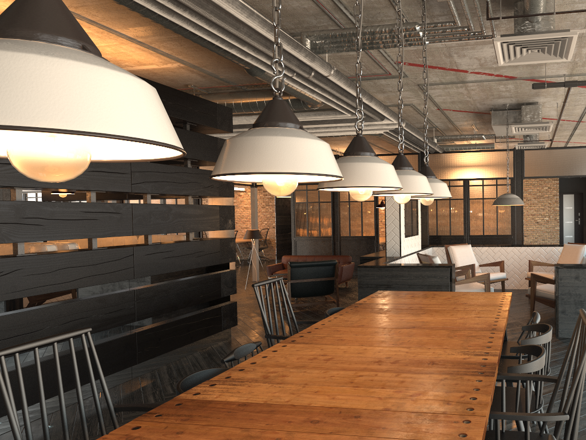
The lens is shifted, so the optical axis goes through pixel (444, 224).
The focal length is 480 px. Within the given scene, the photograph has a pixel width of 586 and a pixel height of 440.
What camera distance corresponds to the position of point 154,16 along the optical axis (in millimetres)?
3173

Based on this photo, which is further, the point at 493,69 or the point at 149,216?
the point at 493,69

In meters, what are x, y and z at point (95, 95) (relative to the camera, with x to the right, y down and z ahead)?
(-0.46, -0.17, 0.62)

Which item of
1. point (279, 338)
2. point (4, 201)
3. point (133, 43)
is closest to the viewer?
point (279, 338)

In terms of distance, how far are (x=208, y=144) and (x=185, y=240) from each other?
1.08 meters

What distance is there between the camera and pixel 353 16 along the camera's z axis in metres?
3.96

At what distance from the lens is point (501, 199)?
7176mm

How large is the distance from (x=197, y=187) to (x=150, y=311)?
1374mm

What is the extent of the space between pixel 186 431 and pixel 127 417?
2.62 m

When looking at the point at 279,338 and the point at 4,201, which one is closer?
the point at 279,338

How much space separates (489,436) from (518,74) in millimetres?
4592

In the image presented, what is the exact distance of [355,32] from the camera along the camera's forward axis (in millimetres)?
3770

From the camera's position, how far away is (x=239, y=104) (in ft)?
19.3

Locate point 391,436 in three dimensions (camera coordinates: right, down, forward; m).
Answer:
(-0.15, 0.63, 1.42)

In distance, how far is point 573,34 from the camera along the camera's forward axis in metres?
3.42

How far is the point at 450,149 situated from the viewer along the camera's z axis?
10570mm

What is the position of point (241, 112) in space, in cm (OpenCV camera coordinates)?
(-254, -141, 596)

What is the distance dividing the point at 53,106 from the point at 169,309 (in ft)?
15.6

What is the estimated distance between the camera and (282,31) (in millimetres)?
3411

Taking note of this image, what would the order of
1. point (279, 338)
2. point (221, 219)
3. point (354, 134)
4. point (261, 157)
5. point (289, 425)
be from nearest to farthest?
point (261, 157)
point (289, 425)
point (279, 338)
point (221, 219)
point (354, 134)

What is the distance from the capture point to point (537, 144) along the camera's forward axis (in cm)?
905

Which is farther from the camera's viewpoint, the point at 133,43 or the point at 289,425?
the point at 133,43

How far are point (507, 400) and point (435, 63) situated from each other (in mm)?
3887
